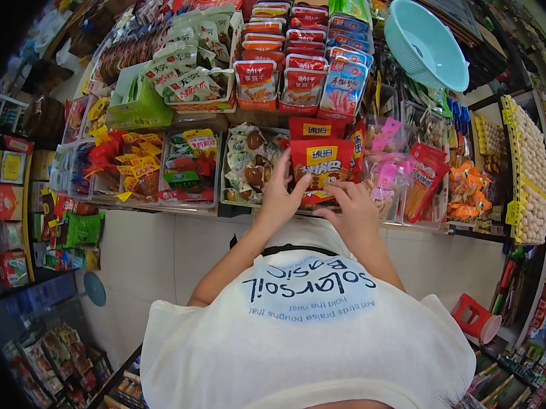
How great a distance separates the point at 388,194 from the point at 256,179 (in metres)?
0.307

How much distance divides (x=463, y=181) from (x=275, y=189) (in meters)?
0.506

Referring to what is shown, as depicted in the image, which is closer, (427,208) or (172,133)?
(172,133)

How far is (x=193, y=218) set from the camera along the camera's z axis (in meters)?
1.424

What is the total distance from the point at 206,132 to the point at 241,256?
0.288m

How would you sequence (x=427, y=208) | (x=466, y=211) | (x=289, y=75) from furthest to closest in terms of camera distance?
(x=427, y=208), (x=466, y=211), (x=289, y=75)

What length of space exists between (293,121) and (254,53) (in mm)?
170

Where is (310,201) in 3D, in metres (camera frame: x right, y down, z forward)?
(0.077, -0.007, 0.427)

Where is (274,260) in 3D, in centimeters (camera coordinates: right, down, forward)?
(0.2, 9.5, 35.1)

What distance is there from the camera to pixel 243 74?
0.311 m

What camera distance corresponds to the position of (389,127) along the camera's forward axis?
37.8 cm

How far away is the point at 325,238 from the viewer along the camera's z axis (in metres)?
0.438

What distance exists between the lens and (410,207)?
507 millimetres

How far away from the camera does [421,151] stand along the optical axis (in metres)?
0.423

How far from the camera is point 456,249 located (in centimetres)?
144.6

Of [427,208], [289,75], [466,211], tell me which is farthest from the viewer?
[427,208]

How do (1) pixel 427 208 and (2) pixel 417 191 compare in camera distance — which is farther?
(1) pixel 427 208

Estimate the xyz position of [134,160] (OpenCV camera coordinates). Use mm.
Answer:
(-369, -120, 461)

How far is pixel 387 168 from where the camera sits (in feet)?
1.312

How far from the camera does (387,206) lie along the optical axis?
17.87 inches

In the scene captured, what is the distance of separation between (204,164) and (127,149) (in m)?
0.307

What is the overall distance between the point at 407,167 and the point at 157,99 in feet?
1.916
